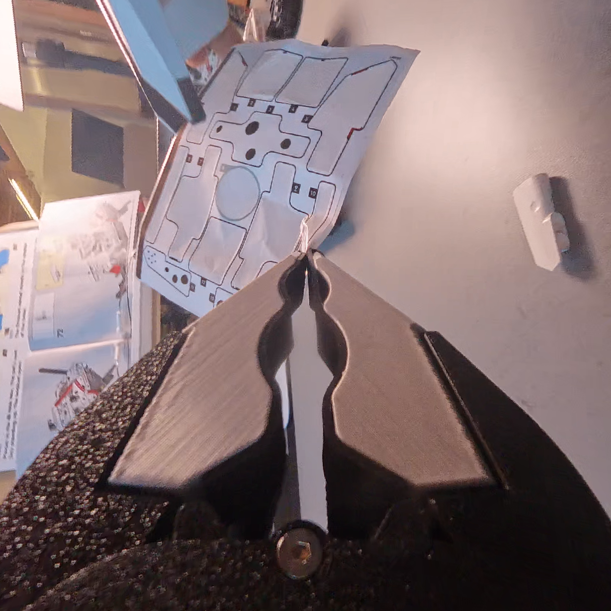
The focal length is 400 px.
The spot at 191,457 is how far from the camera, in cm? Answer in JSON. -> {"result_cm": 6.9}
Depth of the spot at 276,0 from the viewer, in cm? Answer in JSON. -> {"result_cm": 43.1}
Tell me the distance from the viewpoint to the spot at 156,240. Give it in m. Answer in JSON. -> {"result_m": 0.192}
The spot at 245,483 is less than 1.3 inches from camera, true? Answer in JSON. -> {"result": false}
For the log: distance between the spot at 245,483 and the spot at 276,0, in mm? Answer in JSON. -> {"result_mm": 512}
